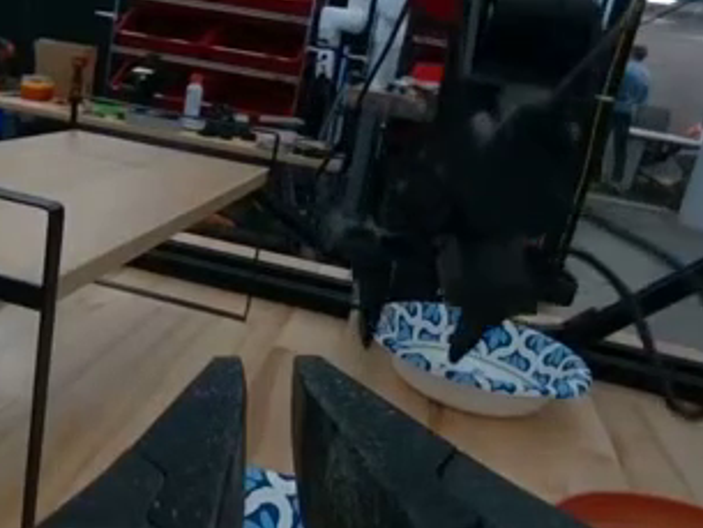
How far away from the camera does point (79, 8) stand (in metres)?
3.474

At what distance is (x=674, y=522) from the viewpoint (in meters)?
0.528

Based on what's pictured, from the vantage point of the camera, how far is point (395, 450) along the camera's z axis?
7.7 cm

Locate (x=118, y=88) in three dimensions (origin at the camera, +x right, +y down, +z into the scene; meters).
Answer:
(-1.007, -0.763, 3.119)

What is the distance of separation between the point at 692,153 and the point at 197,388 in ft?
15.835

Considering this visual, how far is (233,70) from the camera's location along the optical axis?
3.086 metres

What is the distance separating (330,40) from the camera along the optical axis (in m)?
2.951

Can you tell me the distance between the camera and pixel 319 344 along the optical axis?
702mm

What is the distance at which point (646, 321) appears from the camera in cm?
79.8

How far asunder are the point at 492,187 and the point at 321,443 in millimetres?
361

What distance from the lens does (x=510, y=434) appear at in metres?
0.613

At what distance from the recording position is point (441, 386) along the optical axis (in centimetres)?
62.0

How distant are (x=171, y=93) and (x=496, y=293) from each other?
9.459 feet

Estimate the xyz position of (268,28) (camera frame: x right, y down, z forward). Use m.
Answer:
(-0.351, -0.981, 3.106)

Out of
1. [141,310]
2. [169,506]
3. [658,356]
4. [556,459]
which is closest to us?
[169,506]

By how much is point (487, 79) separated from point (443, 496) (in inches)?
16.90

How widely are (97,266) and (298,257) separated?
575 millimetres

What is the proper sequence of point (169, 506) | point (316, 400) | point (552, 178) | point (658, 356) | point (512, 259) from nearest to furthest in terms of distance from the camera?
point (169, 506)
point (316, 400)
point (552, 178)
point (512, 259)
point (658, 356)

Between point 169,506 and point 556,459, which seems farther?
point 556,459

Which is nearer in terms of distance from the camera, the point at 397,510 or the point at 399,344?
the point at 397,510

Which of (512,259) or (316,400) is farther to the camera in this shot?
(512,259)

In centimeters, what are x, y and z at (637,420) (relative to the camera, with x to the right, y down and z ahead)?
(24.4, 13.7, 70.7)

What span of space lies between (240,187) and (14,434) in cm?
24.9
